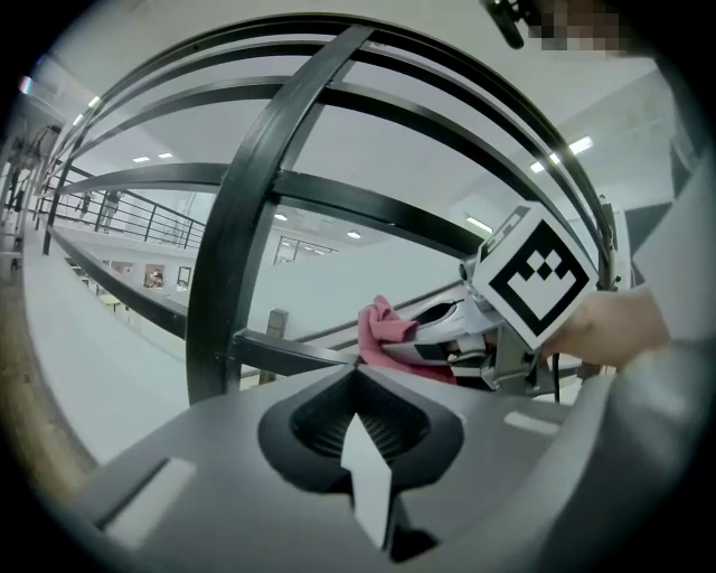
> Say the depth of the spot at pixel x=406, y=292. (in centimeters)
162.2 cm.
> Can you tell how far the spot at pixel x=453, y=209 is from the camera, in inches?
105.7 in.
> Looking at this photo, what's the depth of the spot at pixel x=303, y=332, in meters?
1.532 m.
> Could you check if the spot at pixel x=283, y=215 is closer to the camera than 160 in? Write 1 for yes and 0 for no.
0
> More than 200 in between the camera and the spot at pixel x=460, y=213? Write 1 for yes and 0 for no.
0
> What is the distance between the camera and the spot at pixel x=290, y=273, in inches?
60.1 in.
